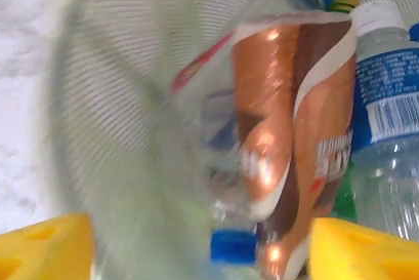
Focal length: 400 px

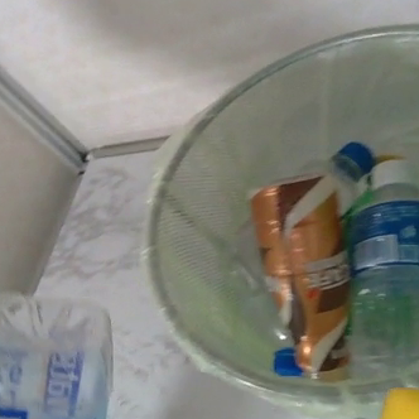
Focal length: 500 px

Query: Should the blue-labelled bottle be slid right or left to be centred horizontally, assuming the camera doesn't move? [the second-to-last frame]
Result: left
